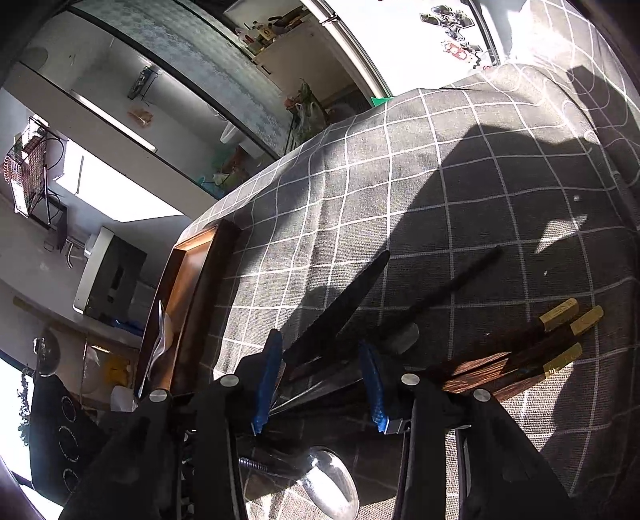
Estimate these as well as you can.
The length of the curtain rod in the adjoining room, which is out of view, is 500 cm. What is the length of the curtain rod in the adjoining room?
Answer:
500 cm
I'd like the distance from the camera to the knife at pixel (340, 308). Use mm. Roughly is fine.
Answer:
Approximately 147mm
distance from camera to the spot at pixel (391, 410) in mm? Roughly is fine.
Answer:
Approximately 68mm
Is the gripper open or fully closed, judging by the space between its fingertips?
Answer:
Open
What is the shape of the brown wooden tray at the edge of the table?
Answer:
Rectangular
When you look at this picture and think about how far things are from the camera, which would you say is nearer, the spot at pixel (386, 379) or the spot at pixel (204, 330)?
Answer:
The spot at pixel (386, 379)
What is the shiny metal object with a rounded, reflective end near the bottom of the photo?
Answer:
It is a metal spoon.
